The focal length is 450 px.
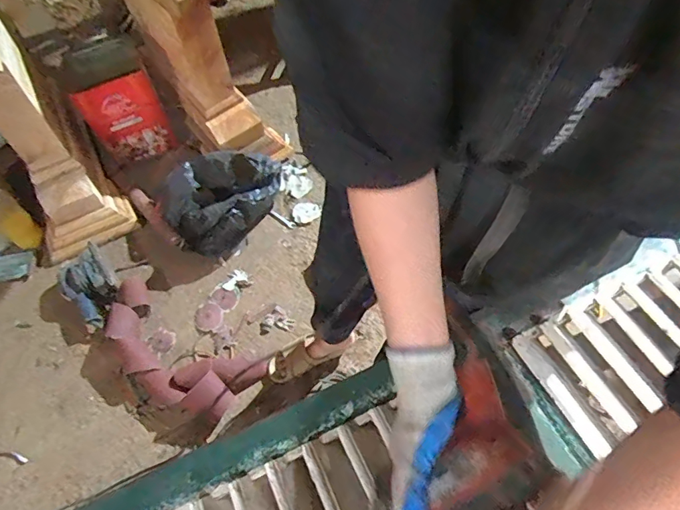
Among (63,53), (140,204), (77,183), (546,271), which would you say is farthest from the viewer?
(63,53)

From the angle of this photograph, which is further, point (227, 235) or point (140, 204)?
point (140, 204)

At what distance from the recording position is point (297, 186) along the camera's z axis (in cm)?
161.9

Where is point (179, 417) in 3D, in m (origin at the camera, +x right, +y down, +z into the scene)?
(-0.438, 0.440, 1.191)

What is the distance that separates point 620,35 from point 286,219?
1.412 metres

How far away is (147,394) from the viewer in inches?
47.78

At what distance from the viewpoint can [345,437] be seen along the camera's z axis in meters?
0.486

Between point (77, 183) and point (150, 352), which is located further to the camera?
point (77, 183)

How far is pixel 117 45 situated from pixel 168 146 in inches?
15.73

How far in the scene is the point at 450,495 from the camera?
36.5 cm

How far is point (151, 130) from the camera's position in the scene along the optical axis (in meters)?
1.595

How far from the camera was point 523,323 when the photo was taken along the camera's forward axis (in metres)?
0.566

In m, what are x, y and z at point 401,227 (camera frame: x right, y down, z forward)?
(0.049, -0.022, 0.368)

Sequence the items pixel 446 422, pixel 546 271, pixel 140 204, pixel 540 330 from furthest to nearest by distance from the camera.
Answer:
pixel 140 204 > pixel 540 330 > pixel 546 271 > pixel 446 422

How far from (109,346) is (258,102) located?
1136mm

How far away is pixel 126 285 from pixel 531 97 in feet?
4.523

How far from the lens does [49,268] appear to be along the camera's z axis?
141.4cm

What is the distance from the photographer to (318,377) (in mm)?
1252

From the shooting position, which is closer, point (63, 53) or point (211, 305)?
point (211, 305)

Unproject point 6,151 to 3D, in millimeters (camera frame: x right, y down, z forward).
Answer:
(-1291, -400, 1652)

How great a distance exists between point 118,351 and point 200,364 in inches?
9.58

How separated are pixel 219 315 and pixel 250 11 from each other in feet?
5.867

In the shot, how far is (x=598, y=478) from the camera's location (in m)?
0.320
